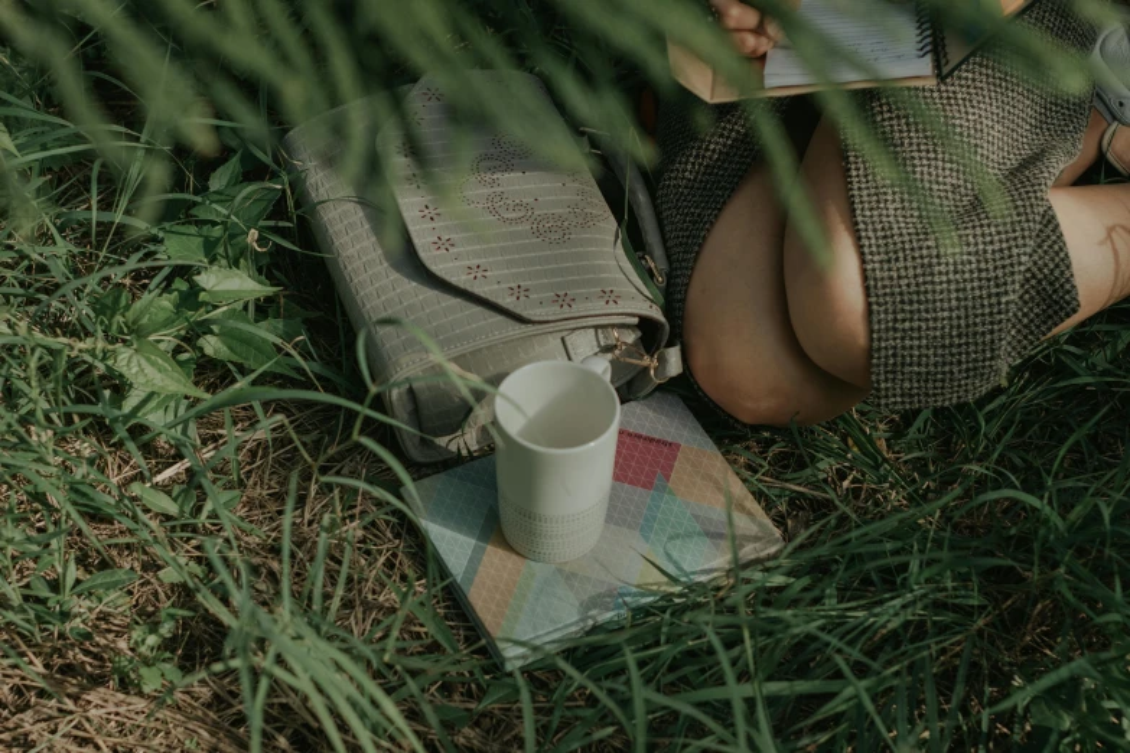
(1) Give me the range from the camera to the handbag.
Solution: Approximately 41.1 inches.
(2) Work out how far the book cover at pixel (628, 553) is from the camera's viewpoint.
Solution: Approximately 39.8 inches.
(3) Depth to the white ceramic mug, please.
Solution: Approximately 35.4 inches.
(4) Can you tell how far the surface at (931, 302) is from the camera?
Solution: Approximately 39.5 inches.
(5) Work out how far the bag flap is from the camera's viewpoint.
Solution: Approximately 42.3 inches.
